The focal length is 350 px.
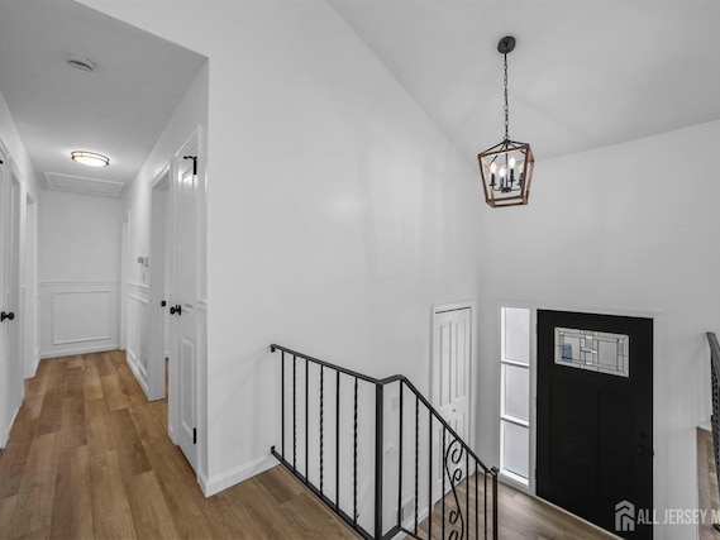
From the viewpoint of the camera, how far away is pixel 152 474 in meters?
2.12

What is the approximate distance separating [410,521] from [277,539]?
2288 millimetres

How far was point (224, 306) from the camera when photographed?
2037 mm

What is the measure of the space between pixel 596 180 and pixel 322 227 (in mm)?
3022

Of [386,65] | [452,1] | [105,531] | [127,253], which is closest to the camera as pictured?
[105,531]

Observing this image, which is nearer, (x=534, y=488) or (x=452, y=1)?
(x=452, y=1)

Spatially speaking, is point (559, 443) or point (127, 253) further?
point (127, 253)

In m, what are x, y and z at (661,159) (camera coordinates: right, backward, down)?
(2.78, -3.36, -1.02)

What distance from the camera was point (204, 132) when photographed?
204 cm

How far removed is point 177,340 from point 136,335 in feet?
6.33

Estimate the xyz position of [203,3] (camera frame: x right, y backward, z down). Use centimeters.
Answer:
(-92, -197, -155)

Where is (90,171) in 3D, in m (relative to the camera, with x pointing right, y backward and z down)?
(-3.34, -4.13, -1.22)

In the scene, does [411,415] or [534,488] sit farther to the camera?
[534,488]

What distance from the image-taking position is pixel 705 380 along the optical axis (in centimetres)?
310

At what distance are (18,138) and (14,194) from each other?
529 millimetres

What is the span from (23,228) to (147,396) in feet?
6.57

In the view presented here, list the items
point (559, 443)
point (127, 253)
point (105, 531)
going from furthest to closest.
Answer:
1. point (127, 253)
2. point (559, 443)
3. point (105, 531)

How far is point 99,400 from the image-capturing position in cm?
327

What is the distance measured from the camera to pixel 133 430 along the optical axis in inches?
106

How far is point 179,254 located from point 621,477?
460cm

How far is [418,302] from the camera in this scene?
3.56m

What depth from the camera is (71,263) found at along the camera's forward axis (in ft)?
16.5

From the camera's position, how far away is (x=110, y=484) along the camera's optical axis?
6.52ft
